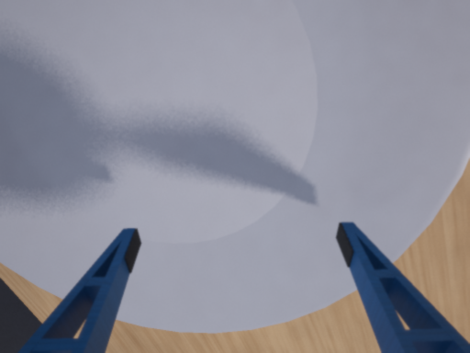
<question>Can you confirm the jaws are lined up with the plate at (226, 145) to within 0.04 meters?
A: Yes
B: No</question>
<answer>A: Yes</answer>
<question>sideways move needed to align with the spot at (262, 45)? Give it in metres.</question>
<answer>Right: 0.010 meters</answer>
<question>What is the lateral distance, with direction, from the gripper tips to the spot at (256, 232)? Give it in metres.</question>
<answer>Right: 0.010 meters</answer>
<question>Quick check: fingertips to the plate, along the approach axis, how far?
A: 0.032 meters
B: 0.069 meters
C: 0.149 meters
D: 0.322 meters</question>
<answer>A: 0.032 meters</answer>
<question>What is the Euclidean distance from the gripper fingertips to the spot at (95, 245)?
A: 0.186 meters
B: 0.352 meters
C: 0.098 meters</question>
<answer>C: 0.098 meters</answer>
